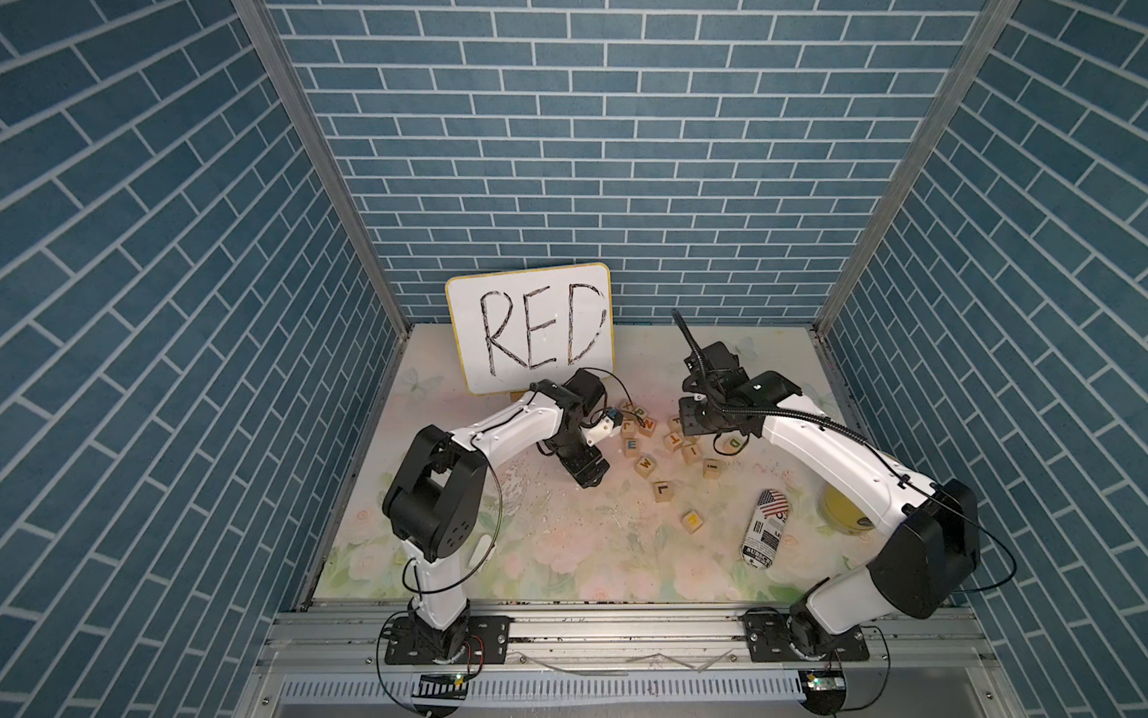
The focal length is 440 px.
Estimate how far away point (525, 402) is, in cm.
62.8
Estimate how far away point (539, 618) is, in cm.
78.7
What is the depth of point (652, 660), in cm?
73.8
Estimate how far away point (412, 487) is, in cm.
50.1
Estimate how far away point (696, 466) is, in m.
0.969
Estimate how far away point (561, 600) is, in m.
0.813
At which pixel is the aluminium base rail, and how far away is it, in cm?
(562, 659), 74.4 cm
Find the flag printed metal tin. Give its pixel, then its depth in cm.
(772, 508), 87.6 cm
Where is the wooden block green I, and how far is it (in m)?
(712, 466), 0.937 m
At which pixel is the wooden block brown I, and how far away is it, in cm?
(691, 453), 96.0 cm
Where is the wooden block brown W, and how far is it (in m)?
(645, 465), 0.937 m
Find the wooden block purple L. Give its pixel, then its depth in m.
(663, 491), 0.897 m
